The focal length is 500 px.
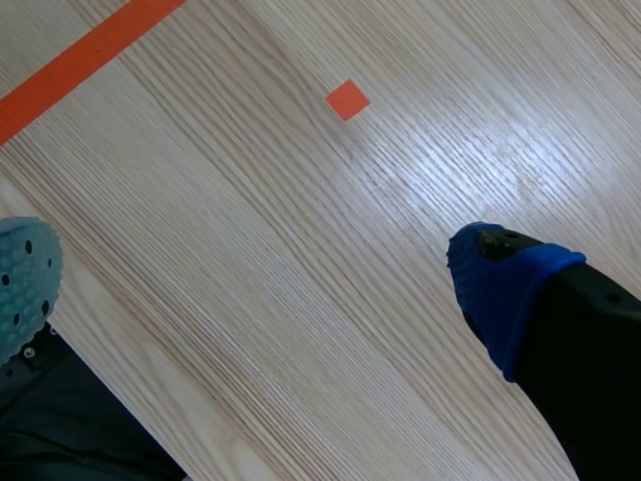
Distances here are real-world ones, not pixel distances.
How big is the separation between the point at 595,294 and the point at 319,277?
21.5cm

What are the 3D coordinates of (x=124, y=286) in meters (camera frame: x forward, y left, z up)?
(0.267, 0.108, -0.025)

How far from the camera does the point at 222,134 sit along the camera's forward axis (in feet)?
0.92

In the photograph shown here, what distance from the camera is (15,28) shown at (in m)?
0.26

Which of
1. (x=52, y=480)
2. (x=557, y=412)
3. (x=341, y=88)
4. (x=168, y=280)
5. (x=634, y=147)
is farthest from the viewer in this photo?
(x=52, y=480)

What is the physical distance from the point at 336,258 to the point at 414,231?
0.05m

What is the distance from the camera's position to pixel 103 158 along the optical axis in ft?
0.88

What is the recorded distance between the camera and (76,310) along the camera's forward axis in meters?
0.26

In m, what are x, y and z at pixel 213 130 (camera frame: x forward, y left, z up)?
(0.280, 0.062, 0.063)

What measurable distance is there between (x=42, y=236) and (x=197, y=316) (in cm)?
17.9

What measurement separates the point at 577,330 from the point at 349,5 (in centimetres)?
27.3

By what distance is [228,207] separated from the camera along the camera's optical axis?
27.9cm

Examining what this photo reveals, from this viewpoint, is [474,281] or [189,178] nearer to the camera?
[474,281]

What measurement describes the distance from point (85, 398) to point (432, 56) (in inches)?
16.03

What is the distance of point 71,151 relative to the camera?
26.5 centimetres

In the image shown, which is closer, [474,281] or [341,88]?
[474,281]

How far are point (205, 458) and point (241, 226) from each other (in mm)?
130

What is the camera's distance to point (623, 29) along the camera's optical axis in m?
0.33

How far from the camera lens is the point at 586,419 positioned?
7.5cm

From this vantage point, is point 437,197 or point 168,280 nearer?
point 168,280

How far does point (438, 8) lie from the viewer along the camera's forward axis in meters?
0.31

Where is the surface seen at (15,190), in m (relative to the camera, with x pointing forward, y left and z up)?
(0.259, 0.166, 0.027)

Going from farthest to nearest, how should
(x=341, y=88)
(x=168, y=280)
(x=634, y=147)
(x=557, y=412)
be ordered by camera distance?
1. (x=634, y=147)
2. (x=341, y=88)
3. (x=168, y=280)
4. (x=557, y=412)
